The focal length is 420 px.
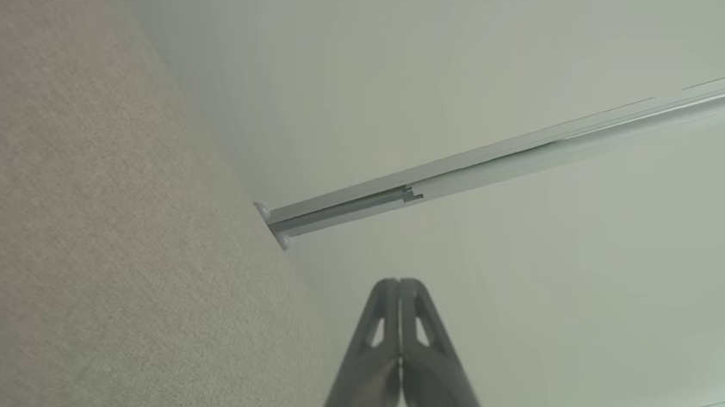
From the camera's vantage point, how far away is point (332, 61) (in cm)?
60.0

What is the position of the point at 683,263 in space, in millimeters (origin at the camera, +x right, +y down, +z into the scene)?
(650, 117, 786)

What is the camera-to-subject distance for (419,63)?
0.603m

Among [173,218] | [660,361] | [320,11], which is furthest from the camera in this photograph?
[660,361]

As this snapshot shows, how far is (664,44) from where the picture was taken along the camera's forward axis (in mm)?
584

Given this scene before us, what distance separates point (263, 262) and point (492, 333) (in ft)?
2.241

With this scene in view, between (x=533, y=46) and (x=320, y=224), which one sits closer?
(x=533, y=46)

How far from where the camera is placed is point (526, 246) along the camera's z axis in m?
0.781

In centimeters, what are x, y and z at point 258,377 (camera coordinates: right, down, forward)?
(-7.5, 12.5, 30.0)

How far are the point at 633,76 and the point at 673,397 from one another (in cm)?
95.0

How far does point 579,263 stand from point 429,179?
0.365 m

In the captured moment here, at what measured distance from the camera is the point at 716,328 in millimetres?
885

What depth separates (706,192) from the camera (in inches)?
27.71

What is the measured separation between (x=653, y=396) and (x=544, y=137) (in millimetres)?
885

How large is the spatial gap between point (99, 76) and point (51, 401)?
17.9 centimetres

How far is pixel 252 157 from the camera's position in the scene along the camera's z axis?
673mm

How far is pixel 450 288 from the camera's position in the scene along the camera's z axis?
835 mm

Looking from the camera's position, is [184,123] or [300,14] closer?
[184,123]

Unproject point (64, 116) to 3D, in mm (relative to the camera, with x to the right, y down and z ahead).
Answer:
(-143, -41, 222)

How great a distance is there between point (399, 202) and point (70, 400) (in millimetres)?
596

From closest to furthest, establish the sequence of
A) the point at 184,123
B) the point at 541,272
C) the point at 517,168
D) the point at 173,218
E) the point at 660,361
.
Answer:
the point at 173,218 → the point at 184,123 → the point at 517,168 → the point at 541,272 → the point at 660,361

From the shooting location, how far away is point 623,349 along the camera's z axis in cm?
92.5

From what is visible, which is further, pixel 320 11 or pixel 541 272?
pixel 541 272
